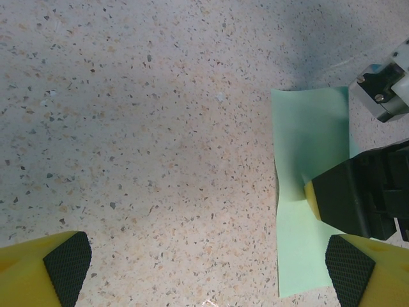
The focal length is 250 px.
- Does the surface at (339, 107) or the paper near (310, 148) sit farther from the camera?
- The surface at (339, 107)
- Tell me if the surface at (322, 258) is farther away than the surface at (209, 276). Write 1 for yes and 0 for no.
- 1
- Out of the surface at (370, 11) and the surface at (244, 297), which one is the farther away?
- The surface at (370, 11)
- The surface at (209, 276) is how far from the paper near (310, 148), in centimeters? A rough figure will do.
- 16 cm
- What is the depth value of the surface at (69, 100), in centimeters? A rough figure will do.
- 15 cm
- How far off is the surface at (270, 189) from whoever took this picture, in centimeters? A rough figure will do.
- 22 cm
